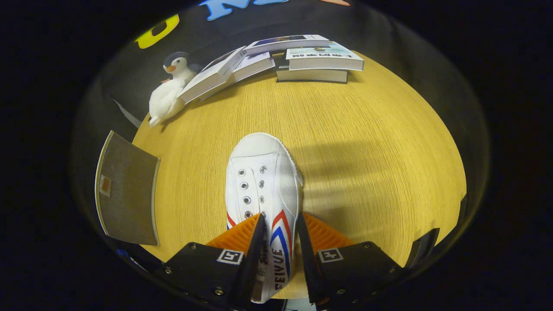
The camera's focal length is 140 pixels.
Q: Please report the distance between the lens and the point at (348, 189).
A: 171 mm
Q: How much larger is the depth of the point at (243, 79) than that of the point at (257, 162)?
A: 166 mm
Q: Say the depth of the yellow wood-grain worktop seen at (367, 142).
A: 188 mm
Q: How far is the point at (287, 106) from me, looking through this camera?
A: 243 mm
Q: Depth of the point at (269, 258) from the viewer?
A: 107 mm
Q: How far is the point at (348, 133) from where the picture was taken?
A: 200 mm
Q: Give me the depth of the point at (341, 177).
A: 179 mm
